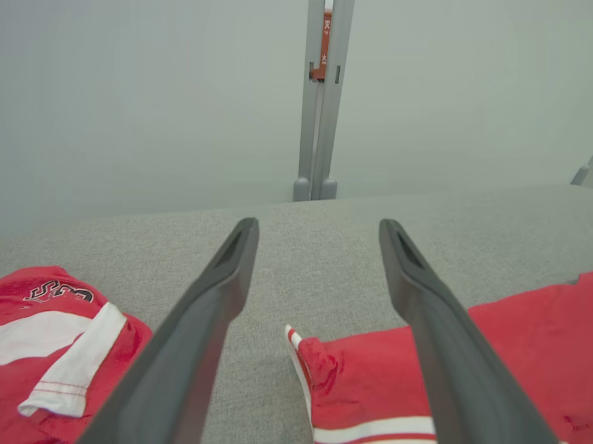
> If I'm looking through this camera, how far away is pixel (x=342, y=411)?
18.7 centimeters
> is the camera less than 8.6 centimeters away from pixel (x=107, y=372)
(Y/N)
N
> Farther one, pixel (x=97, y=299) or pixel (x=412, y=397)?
pixel (x=97, y=299)
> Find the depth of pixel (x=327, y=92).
62.7 centimeters
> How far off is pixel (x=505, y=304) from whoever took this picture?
28.4 centimeters
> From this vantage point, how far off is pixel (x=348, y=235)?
37.3 centimeters
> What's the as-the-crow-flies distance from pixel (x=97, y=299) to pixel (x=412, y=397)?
26.0 centimeters
